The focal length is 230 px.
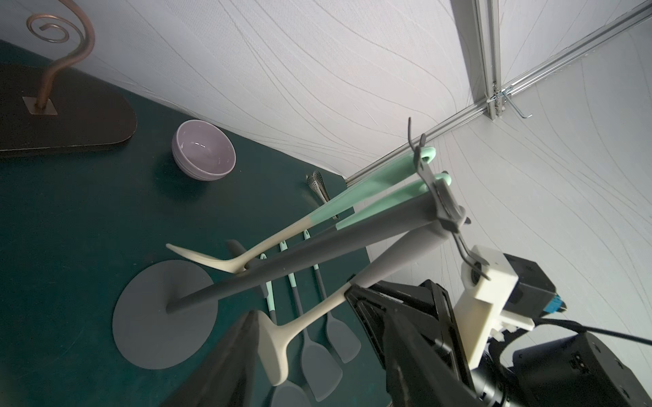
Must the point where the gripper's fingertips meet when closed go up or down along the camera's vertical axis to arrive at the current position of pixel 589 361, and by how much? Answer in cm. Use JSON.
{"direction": "down", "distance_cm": 4.7}

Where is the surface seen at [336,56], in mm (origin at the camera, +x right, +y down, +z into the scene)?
(30, -282, 491)

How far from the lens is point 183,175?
44.3cm

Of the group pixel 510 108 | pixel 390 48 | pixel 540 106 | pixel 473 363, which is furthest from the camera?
pixel 510 108

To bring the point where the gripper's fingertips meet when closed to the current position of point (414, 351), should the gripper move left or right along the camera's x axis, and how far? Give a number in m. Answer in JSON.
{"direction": "right", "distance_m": 0.028}

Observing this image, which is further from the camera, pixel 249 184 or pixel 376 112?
pixel 376 112

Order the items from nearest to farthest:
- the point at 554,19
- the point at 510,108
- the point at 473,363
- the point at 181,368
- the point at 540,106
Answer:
the point at 473,363, the point at 181,368, the point at 554,19, the point at 540,106, the point at 510,108

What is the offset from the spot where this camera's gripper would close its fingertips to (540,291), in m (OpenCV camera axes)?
(0.149, 0.010, 0.060)

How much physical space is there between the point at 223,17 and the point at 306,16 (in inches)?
5.54

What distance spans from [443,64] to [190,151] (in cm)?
63.1

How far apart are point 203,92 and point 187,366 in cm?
46.3

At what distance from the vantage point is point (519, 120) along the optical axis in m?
0.704

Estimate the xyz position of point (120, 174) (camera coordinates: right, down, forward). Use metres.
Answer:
(-0.320, -0.032, 0.363)

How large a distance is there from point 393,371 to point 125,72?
21.43 inches

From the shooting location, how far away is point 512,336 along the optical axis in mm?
175

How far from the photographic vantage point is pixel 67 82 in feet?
1.122

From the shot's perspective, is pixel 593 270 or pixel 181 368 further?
pixel 593 270

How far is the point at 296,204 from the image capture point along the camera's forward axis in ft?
2.215

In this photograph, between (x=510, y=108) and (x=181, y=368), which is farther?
(x=510, y=108)

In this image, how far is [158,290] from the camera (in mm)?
341

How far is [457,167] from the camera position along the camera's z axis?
0.790 metres

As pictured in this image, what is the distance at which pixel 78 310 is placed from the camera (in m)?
0.275

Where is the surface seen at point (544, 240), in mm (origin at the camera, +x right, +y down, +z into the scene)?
(617, 114, 632)

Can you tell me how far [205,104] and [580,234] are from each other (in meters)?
0.975

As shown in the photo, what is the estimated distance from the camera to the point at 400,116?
73.0 centimetres

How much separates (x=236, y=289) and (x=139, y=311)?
20.1 cm

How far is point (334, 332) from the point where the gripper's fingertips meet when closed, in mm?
545
